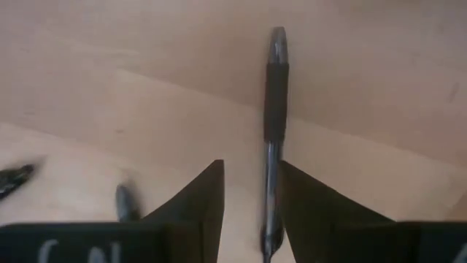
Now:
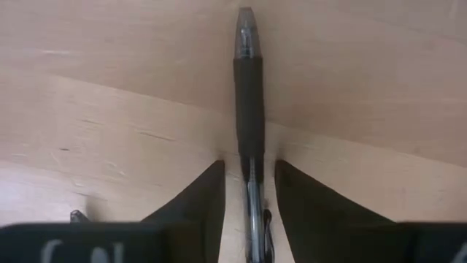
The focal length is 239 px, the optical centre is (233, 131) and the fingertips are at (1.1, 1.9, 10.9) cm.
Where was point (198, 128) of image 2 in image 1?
[230, 118]
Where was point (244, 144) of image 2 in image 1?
[268, 132]
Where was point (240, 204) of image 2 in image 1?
[259, 182]
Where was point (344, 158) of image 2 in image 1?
[346, 150]
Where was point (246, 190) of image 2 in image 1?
[266, 170]
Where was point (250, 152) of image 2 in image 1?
[274, 138]
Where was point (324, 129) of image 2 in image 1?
[332, 125]
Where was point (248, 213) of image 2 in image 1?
[265, 191]
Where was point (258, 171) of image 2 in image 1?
[278, 154]
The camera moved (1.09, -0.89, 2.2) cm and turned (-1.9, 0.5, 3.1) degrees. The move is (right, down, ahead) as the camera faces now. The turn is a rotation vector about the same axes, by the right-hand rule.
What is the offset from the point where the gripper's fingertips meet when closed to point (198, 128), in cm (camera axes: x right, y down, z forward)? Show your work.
Same point in image 1: (230, 118)
Lens distortion: small
Without the rotation = (230, 118) rotated by (1.9, -0.5, -3.1) degrees = (227, 110)
Parallax in x = 227 − 198 = 29 px
Pixels from centre = 227 − 233 = -6 px
Depth = (focal length × move right − pixels from centre × move ahead) / parallax = (239 × 1.09 − (-6) × 2.2) / 29 = (260.51 − (-13.2)) / 29 = 273.71 / 29 = 9.4 cm
Right of the camera = (x − centre x) × depth / focal length = (198 − 233) × 9.4 / 239 = -1.4 cm
Down from the camera = (y − centre y) × depth / focal length = (128 − 131) × 9.4 / 239 = -0.1 cm
Offset = (right, down, depth) − fingertips = (-1.4, -0.1, 9.4) − (1.1, 1.9, 10.9) = (-2.5, -2.0, -1.5) cm
Between the fingers? no
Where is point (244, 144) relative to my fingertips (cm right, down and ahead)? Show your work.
Same point in image 1: (268, 132)
Lens distortion: small
Without the rotation = (268, 132) rotated by (1.9, -0.5, -3.1) degrees = (266, 122)
Parallax in x = 266 − 244 = 22 px
Pixels from centre = 266 − 233 = 33 px
Depth = (focal length × move right − pixels from centre × move ahead) / parallax = (239 × 1.09 − 33 × 2.2) / 22 = (260.51 − 72.6) / 22 = 187.91 / 22 = 8.5 cm
Right of the camera = (x − centre x) × depth / focal length = (244 − 233) × 8.5 / 239 = 0.4 cm
Down from the camera = (y − centre y) × depth / focal length = (144 − 131) × 8.5 / 239 = 0.5 cm
Offset = (right, down, depth) − fingertips = (0.4, 0.5, 8.5) − (1.1, 1.9, 10.9) = (-0.7, -1.4, -2.4) cm
Between the fingers? no
